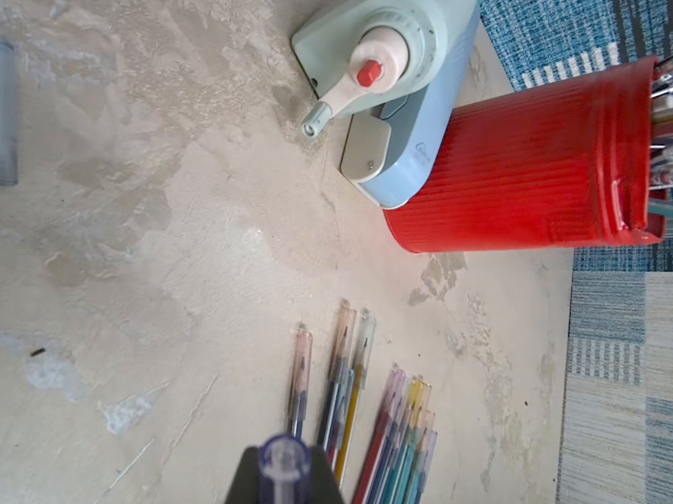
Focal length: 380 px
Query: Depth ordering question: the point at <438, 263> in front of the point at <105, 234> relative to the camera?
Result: no
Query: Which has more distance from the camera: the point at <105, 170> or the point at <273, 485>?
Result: point at <105, 170>
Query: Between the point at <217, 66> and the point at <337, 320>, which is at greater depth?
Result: point at <337, 320>
